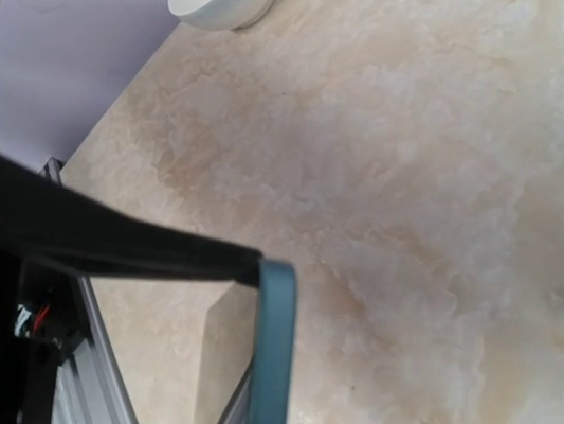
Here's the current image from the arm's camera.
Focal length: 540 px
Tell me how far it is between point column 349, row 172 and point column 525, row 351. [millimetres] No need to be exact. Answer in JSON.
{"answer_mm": 167}
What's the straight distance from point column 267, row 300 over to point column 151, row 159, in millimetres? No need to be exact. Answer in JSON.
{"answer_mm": 446}
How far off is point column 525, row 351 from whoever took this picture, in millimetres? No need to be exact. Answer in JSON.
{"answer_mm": 245}
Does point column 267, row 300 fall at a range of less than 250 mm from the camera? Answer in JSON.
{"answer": true}
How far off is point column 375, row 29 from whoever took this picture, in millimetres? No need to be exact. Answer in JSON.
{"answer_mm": 408}
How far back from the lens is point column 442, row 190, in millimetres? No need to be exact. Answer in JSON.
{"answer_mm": 312}
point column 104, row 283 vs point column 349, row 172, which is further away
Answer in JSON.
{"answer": "point column 104, row 283"}
